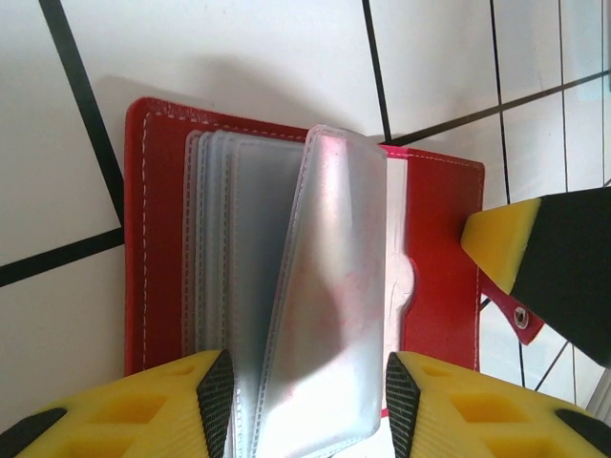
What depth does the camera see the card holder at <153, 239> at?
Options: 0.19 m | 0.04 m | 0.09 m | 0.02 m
0.09 m
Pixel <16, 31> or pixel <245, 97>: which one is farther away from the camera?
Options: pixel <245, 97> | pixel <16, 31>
pixel <245, 97>
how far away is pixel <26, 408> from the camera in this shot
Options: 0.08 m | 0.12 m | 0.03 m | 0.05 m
0.08 m
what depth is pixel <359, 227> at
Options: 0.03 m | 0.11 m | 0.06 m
0.11 m
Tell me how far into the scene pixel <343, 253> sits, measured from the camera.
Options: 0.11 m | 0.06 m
0.11 m
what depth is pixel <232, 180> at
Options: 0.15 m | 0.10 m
0.10 m
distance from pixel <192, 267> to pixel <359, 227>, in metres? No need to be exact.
0.05 m
